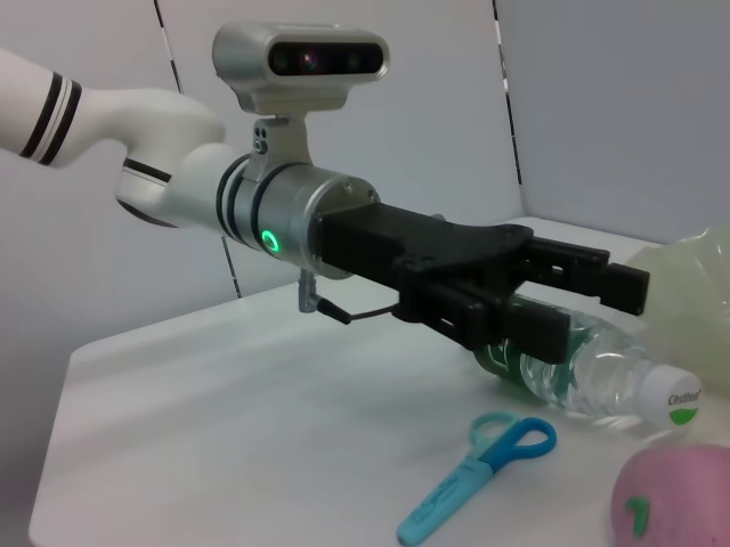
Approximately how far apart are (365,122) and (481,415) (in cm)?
49.9

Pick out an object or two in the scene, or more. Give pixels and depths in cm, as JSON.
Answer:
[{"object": "bottle", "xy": [592, 382], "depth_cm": 39.3}, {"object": "scissors", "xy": [479, 475], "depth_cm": 37.4}]

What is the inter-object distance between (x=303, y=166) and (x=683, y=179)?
0.424 meters

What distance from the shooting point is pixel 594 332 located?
16.01 inches

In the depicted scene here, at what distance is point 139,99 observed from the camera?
47.3cm

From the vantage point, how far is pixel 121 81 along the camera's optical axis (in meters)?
0.768

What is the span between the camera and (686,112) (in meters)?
0.627

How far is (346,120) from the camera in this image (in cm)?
84.8

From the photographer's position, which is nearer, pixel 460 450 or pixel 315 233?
pixel 315 233

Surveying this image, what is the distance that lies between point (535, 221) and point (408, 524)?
0.619 meters

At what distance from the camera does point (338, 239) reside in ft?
1.145

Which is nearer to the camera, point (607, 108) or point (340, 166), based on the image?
point (607, 108)

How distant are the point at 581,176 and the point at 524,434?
46.9 cm

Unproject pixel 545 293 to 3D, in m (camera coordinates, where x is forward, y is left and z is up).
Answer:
(0.643, -0.161, -0.017)

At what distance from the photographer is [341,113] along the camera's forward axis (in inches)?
33.25

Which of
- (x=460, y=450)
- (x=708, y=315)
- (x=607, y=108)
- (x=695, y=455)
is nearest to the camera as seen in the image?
(x=695, y=455)

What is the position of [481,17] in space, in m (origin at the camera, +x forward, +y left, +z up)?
(0.867, -0.136, 0.321)

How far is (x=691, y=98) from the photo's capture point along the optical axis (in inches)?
24.29
